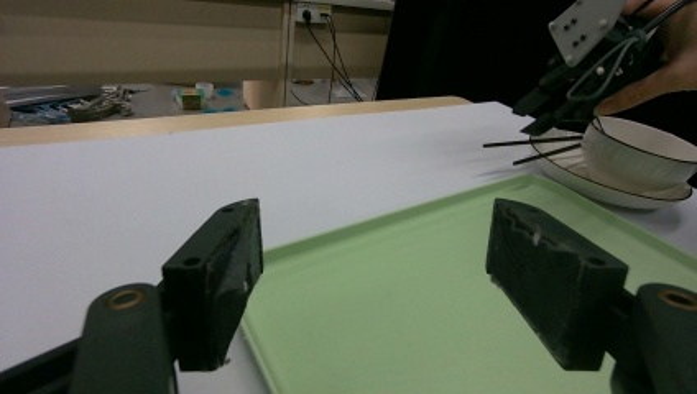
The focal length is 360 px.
* **pixel of the white bowl:** (635, 156)
* **the point at (235, 316) z-depth (cm):** 8.2
* **farther from viewpoint the point at (612, 94) vs the point at (153, 69):** point at (153, 69)
